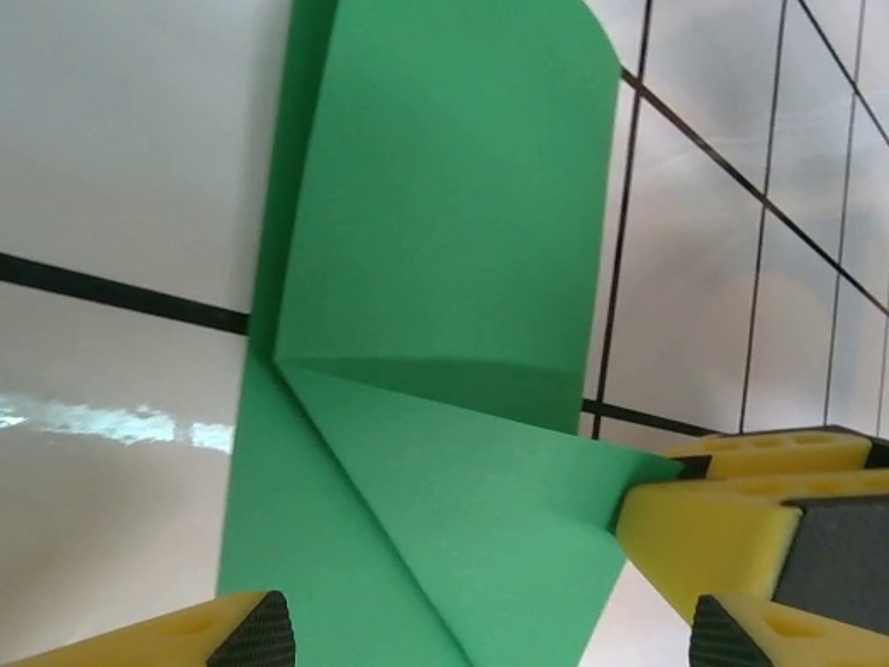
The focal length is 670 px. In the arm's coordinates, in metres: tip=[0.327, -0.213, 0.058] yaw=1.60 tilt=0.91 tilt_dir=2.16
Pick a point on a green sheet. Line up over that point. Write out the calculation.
Green sheet: at (419, 494)
Where the gripper would land: (300, 555)
Gap right in the picture ≈ 0.022 m
Gap up in the picture ≈ 0.009 m
Picture right, in the arm's axes = (cos(yaw), sin(yaw)) = (cos(1.60), sin(1.60)) = (-0.029, 1.000)
Picture up, in the arm's axes = (-sin(yaw), cos(yaw)) = (-1.000, -0.029)
Move = gap right × picture right + gap up × picture up = 0.022 × (-0.029, 1.000) + 0.009 × (-1.000, -0.029) = (-0.010, 0.022) m
Target = tip + move = (0.327, -0.213) + (-0.010, 0.022) = (0.317, -0.191) m
Distance to move = √((-0.010)² + 0.022²) = 0.024 m
Lined up to begin with (within 0.02 m)? 0.024 ≥ 0.02, so no
